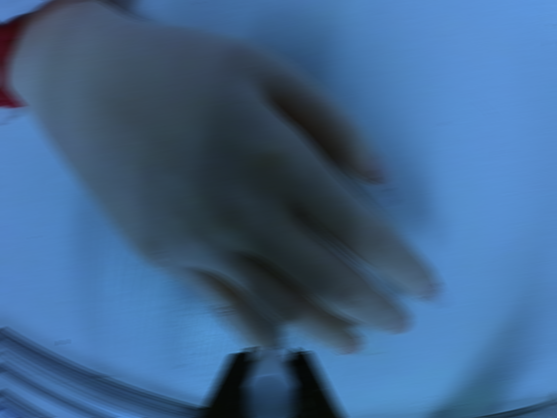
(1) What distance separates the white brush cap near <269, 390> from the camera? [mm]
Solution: 71 mm
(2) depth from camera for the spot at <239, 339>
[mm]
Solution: 119 mm
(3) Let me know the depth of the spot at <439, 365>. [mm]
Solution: 140 mm
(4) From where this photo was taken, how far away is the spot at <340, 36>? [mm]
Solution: 114 mm
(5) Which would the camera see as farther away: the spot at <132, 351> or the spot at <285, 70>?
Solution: The spot at <132, 351>
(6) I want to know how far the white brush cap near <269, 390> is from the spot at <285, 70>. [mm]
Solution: 100 mm
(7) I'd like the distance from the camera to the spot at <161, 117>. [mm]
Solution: 83 mm
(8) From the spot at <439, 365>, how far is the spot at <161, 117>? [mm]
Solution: 186 mm
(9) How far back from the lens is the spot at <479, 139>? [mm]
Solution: 124 mm
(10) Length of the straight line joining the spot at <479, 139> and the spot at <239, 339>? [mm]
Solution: 150 mm
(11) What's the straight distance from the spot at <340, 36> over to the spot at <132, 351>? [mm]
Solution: 179 mm
